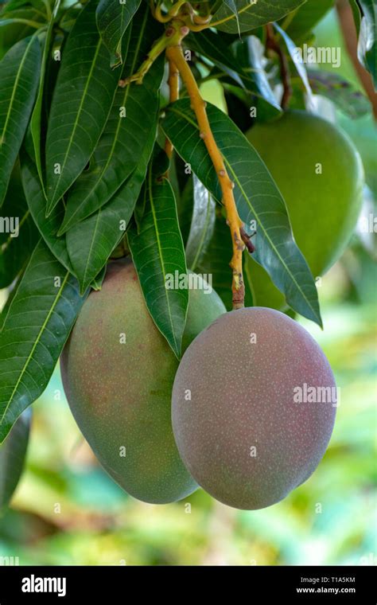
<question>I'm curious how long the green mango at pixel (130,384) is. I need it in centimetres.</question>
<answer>11.3cm</answer>
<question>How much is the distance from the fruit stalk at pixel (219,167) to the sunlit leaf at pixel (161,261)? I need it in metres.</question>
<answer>0.052m</answer>
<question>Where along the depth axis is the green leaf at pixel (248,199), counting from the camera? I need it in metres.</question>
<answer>0.562m</answer>
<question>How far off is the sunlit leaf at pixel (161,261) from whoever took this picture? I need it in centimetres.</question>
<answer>54.2cm</answer>
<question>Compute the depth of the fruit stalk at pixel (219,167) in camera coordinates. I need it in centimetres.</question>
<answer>53.9cm</answer>
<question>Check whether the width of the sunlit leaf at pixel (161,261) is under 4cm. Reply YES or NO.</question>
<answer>YES</answer>
